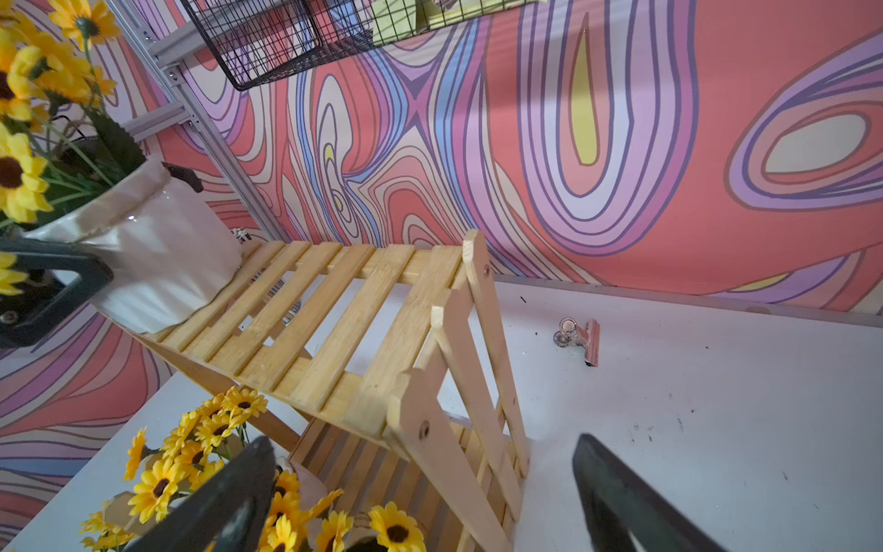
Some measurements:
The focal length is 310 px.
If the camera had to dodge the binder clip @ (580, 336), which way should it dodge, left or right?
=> left
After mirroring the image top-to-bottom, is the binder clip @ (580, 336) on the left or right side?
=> right
